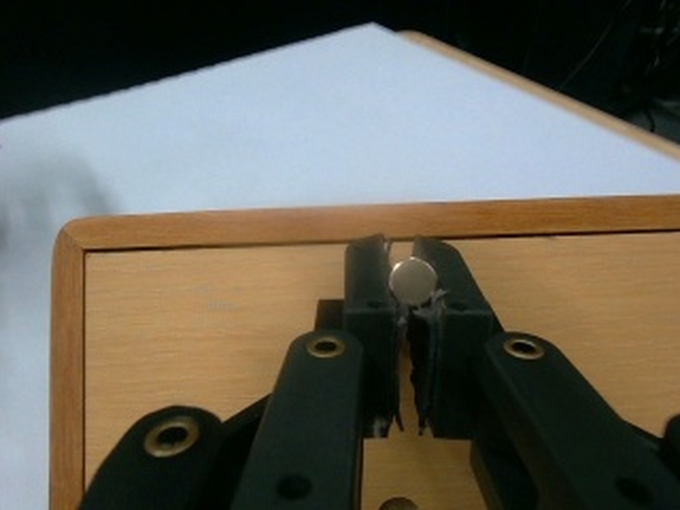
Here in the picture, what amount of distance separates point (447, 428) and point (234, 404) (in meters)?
0.048

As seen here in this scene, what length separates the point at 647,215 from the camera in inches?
4.04

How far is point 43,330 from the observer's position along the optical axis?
0.813 ft

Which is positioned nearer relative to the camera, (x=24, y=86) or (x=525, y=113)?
(x=525, y=113)

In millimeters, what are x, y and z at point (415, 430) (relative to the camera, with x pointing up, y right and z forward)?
(-39, 17, 102)

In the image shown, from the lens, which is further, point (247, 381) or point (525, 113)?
point (525, 113)

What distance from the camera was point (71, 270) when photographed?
102mm

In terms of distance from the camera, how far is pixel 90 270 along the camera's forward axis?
0.102 meters

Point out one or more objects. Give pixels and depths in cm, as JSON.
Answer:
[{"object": "small metal knob", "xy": [413, 279], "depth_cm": 8.0}]

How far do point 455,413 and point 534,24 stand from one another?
153.8cm

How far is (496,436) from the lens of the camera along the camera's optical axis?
0.231 feet

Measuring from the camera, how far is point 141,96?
438 mm

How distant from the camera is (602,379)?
10.5 centimetres

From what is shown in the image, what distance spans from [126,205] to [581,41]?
54.10 inches

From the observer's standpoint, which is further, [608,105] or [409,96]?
[608,105]

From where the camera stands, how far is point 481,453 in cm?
7.2

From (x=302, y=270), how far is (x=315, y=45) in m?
0.471

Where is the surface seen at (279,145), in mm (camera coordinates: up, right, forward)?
(87, -48, 370)
